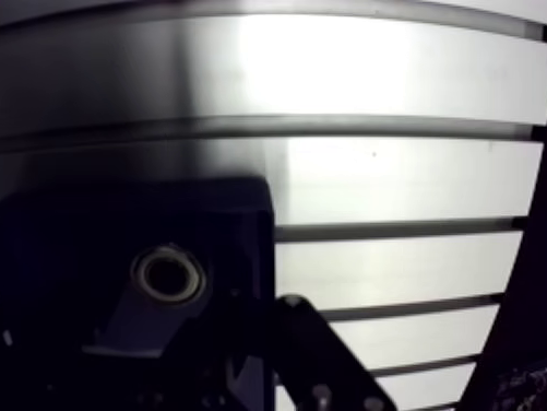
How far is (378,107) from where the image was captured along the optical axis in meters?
0.167

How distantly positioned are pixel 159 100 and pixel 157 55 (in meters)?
0.018

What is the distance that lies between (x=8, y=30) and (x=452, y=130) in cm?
20.4

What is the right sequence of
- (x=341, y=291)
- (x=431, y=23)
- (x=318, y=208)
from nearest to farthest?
(x=431, y=23) → (x=318, y=208) → (x=341, y=291)

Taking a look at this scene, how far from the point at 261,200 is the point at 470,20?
12.3 cm

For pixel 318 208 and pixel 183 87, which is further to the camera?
pixel 318 208

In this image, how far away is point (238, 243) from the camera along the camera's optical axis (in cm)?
18.4

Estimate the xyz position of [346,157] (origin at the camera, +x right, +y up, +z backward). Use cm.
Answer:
(3.1, 2.0, -17.6)

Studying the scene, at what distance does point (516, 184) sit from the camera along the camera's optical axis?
0.615ft

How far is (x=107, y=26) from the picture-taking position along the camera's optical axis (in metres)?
0.145

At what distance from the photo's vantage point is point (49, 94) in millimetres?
153

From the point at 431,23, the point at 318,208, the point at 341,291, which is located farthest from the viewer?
the point at 341,291

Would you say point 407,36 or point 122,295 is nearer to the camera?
point 407,36

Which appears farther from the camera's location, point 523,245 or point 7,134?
point 523,245

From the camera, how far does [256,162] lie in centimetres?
17.4

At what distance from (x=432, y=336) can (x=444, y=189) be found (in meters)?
0.095

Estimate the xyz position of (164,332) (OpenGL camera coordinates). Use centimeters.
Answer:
(-5.5, -6.5, -20.1)

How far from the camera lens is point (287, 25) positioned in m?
0.151

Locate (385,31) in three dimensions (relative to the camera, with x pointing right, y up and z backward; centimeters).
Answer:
(4.6, 7.0, -15.4)

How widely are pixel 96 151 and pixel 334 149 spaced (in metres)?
0.101

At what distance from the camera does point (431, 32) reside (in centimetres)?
15.5

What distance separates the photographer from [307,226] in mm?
194

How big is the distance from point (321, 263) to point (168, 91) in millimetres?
105
